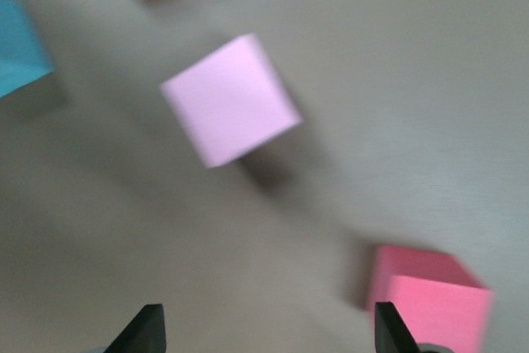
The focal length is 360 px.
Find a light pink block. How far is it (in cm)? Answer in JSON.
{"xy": [229, 101], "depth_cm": 21.3}
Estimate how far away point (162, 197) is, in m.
0.287
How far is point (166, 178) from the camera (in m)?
0.285
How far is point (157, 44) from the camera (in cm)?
27.3
